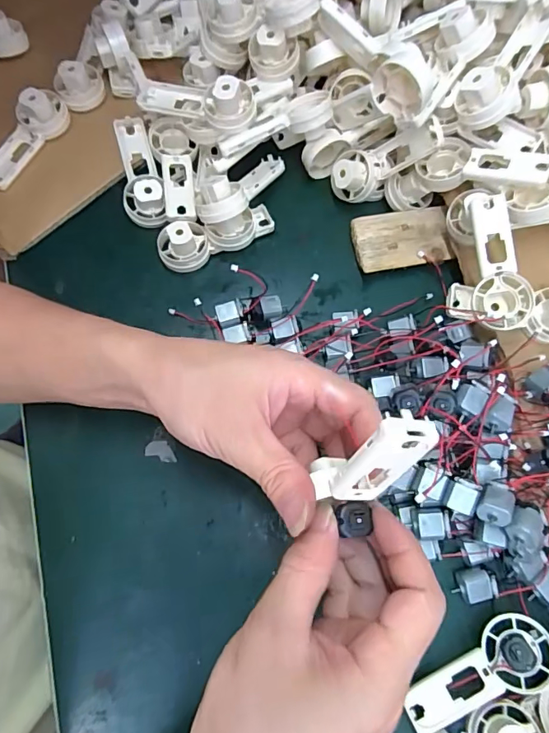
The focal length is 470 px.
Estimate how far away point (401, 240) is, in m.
0.371
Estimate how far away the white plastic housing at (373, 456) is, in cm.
20.3
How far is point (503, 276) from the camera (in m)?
0.320
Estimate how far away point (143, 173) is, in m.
0.374
